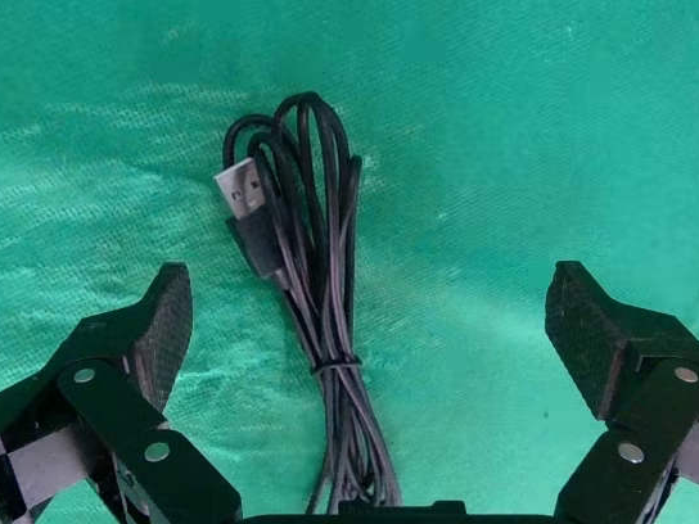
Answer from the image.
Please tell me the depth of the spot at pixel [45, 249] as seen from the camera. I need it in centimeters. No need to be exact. 15 centimeters or so.
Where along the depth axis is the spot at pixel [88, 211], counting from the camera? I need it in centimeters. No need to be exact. It's 15 centimeters away.
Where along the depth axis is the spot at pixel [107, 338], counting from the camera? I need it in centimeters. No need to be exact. The depth is 11 centimeters.
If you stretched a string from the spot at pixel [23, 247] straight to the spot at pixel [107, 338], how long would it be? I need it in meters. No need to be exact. Close to 0.06 meters.
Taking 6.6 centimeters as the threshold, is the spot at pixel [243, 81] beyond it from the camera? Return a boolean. true
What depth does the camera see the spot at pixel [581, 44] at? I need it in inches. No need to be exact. It's about 7 inches away.
